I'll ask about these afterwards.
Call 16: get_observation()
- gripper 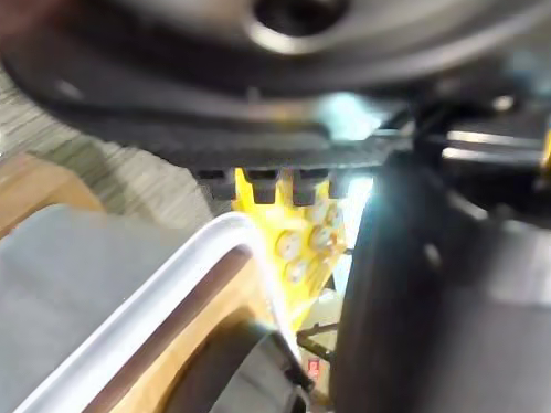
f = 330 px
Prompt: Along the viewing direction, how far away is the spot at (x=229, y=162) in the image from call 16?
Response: 69 mm

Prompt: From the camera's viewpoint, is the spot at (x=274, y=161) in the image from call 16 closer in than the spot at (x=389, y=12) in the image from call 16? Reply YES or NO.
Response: NO

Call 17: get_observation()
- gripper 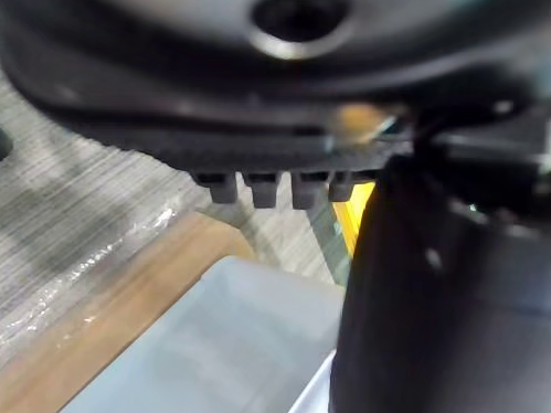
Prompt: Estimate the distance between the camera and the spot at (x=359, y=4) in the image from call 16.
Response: 39 mm

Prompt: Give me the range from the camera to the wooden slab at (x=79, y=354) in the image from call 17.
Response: 514 mm

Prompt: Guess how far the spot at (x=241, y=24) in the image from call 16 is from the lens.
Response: 42 mm

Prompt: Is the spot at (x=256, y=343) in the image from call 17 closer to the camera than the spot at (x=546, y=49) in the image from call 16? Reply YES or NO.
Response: NO

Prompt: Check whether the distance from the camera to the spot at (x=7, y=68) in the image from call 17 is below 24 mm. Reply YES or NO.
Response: NO

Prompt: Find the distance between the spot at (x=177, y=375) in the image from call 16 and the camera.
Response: 290 mm

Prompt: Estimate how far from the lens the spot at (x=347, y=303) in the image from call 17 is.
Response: 62 mm

